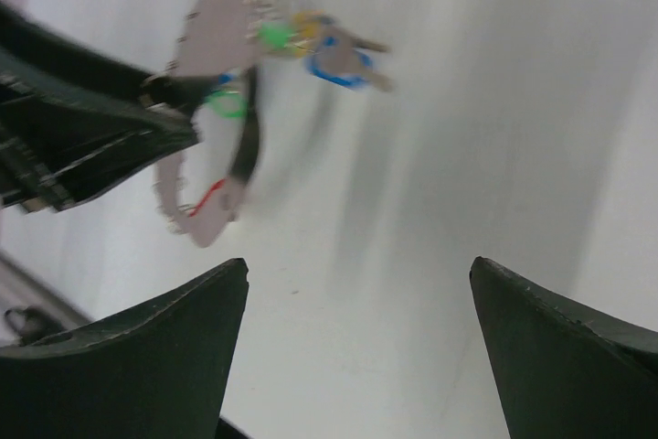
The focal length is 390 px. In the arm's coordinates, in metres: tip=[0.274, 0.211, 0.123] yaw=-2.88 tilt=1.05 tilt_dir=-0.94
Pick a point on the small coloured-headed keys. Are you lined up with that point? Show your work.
Small coloured-headed keys: pixel (335, 57)
Where the gripper would land if lowered straight down: (452, 257)
Offset right in the image ≈ -0.082 m
Offset up in the image ≈ 0.143 m
Image right, in the arm's axes = (cos(yaw), sin(yaw)) = (cos(-2.88), sin(-2.88)) = (-0.966, -0.259)
Image up, in the arm's axes = (-sin(yaw), cos(yaw)) = (0.259, -0.966)
Move = offset right × image right + offset up × image up = -0.082 × (-0.966, -0.259) + 0.143 × (0.259, -0.966) = (0.116, -0.117) m
Goal = tip + move = (0.274, 0.211) + (0.116, -0.117) = (0.390, 0.094) m
Distance to move = √(0.116² + (-0.117)²) = 0.165 m
Lined up (within 0.02 m)? 0.165 ≥ 0.02, so no
